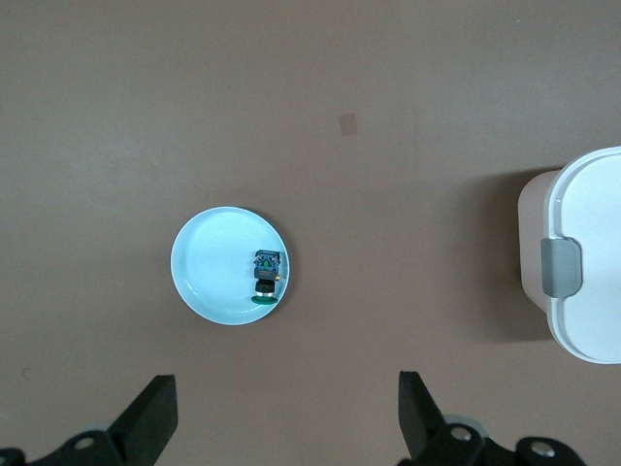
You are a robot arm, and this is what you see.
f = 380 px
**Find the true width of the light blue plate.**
approximately 0.186 metres

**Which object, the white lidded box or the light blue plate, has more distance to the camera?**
the light blue plate

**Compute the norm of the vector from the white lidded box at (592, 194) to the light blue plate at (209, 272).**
approximately 0.508 metres

